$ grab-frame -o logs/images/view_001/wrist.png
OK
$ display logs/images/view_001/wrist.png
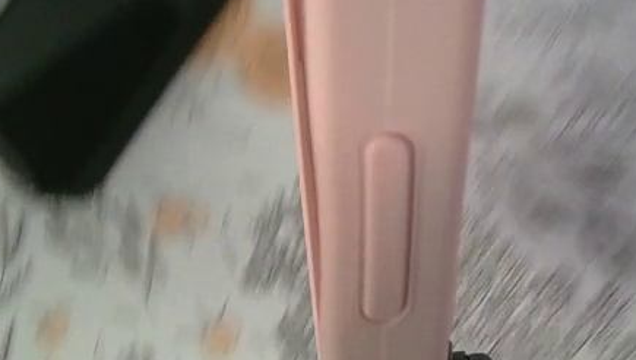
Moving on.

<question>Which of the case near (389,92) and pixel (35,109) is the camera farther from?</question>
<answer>pixel (35,109)</answer>
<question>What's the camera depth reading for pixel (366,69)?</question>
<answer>0.05 meters</answer>
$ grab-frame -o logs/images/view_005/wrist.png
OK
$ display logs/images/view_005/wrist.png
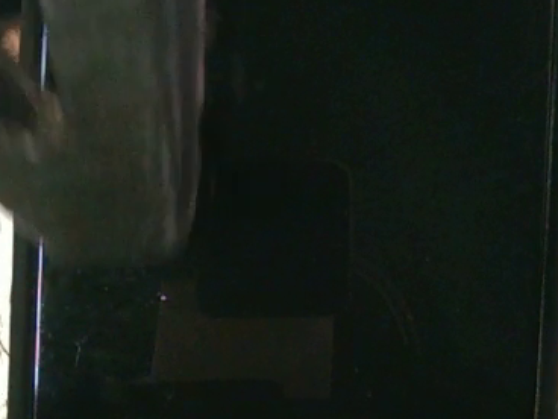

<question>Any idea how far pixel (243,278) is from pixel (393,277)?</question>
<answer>0.02 meters</answer>
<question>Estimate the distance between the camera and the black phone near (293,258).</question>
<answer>0.09 meters</answer>
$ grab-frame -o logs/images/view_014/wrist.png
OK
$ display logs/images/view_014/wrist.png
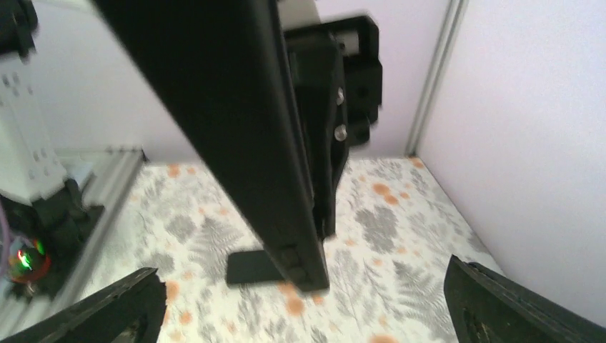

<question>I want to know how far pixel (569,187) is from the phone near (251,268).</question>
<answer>0.50 meters</answer>
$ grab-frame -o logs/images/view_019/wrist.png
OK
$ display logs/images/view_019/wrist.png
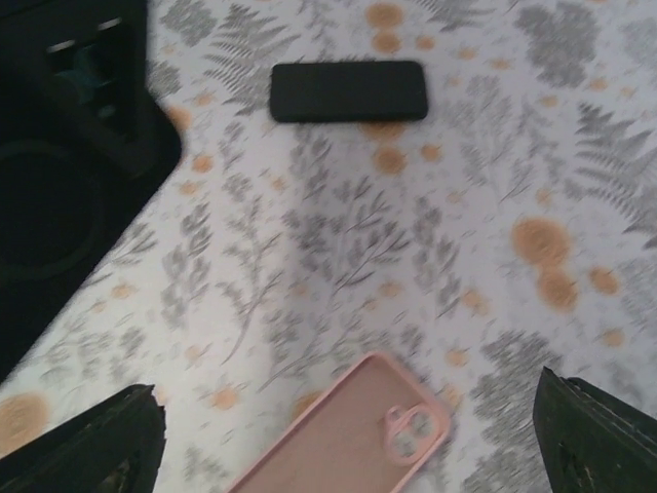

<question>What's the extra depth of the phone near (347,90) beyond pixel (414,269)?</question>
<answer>0.07 meters</answer>
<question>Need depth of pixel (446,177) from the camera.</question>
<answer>0.38 meters</answer>
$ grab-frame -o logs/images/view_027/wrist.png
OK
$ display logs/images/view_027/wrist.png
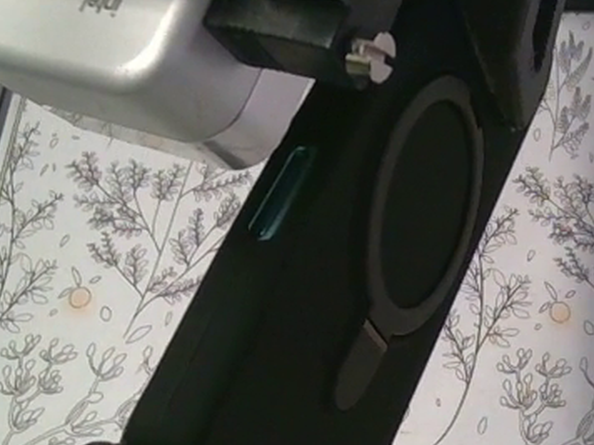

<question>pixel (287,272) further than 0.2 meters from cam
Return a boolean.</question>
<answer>false</answer>
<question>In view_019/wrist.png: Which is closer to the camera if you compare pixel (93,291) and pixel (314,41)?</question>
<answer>pixel (93,291)</answer>
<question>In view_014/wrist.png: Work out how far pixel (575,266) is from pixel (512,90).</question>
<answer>0.29 meters</answer>
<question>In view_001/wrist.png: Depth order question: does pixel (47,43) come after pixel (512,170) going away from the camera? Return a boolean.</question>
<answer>true</answer>
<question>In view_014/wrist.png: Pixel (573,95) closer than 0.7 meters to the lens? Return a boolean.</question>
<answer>true</answer>
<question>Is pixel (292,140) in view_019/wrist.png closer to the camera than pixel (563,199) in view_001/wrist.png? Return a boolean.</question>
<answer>false</answer>
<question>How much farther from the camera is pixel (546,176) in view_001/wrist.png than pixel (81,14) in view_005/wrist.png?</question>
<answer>0.13 meters</answer>
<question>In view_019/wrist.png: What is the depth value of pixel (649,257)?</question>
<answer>0.34 meters</answer>
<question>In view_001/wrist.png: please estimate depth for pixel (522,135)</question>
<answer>0.18 meters</answer>
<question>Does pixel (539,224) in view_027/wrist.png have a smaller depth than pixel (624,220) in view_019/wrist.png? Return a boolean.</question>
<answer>true</answer>
